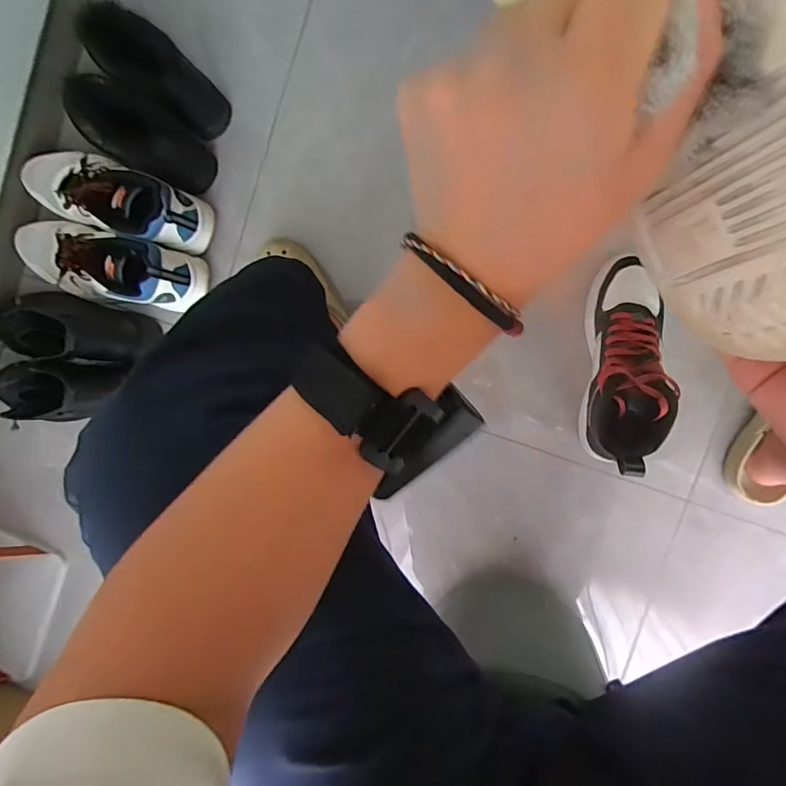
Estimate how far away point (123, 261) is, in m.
0.642
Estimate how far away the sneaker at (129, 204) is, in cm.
69.9
